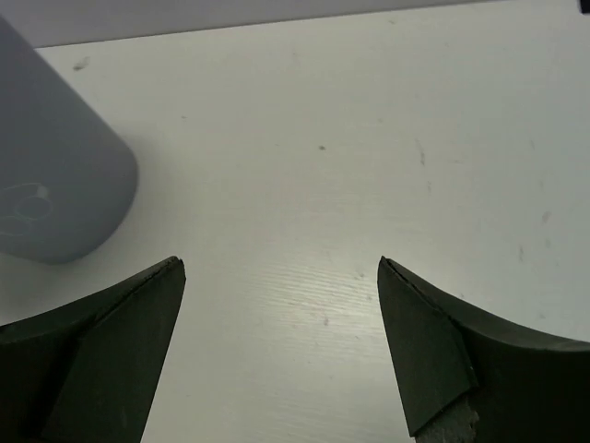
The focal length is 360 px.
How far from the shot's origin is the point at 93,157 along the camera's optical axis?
1.333ft

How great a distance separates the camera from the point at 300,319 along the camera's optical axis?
1.145 feet

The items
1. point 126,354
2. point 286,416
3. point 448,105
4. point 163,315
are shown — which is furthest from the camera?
point 448,105

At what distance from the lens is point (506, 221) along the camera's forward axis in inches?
13.26

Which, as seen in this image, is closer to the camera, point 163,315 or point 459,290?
point 163,315

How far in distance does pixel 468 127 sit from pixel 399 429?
0.304m

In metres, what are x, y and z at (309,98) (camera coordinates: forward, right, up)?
(0.454, 0.018, 0.162)

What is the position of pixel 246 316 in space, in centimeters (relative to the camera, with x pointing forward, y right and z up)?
(36.4, -4.9, -9.0)

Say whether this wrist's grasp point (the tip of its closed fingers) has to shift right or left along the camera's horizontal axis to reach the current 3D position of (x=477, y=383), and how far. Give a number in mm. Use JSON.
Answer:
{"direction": "right", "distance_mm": 41}

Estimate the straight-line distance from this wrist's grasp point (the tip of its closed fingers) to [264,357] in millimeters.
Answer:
223

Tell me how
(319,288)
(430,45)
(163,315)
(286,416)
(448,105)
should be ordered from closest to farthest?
(163,315), (286,416), (319,288), (448,105), (430,45)

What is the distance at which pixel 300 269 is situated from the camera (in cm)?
36.9

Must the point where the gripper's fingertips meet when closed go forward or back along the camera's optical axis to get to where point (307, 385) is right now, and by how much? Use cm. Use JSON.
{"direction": "forward", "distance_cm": 17.5}

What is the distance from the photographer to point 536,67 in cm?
39.3

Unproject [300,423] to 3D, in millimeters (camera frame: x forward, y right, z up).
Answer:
(313, 4, -171)

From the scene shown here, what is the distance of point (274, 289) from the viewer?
367mm

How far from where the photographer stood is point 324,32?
49.3 cm

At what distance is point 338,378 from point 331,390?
0.039ft

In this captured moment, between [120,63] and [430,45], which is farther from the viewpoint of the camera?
[120,63]

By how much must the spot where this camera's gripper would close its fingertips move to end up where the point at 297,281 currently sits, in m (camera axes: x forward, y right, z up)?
(0.215, 0.008, -0.039)

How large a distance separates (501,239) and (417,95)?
0.628 ft

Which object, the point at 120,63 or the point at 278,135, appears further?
the point at 120,63

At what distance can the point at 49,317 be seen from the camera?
8.6cm

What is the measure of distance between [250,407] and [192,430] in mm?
60

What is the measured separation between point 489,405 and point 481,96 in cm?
41.2

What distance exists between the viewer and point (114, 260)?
16.98 inches
